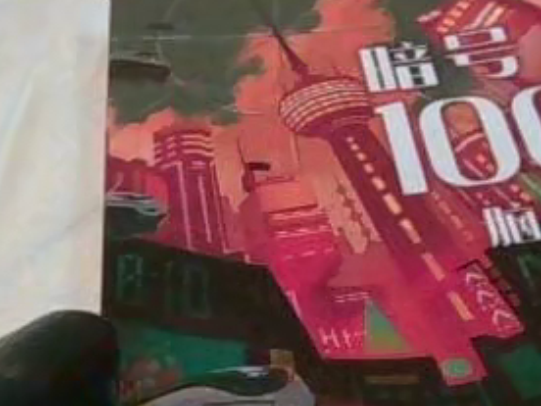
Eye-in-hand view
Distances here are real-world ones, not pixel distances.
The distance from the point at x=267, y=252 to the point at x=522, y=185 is 46 millimeters.
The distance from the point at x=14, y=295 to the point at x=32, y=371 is 78 millimeters.
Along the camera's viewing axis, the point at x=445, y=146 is 148 millimeters out.
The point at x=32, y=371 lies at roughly 80 millimeters from the camera.
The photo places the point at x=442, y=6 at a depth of 176 millimeters.
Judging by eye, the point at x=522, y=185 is 138 millimeters from the camera.
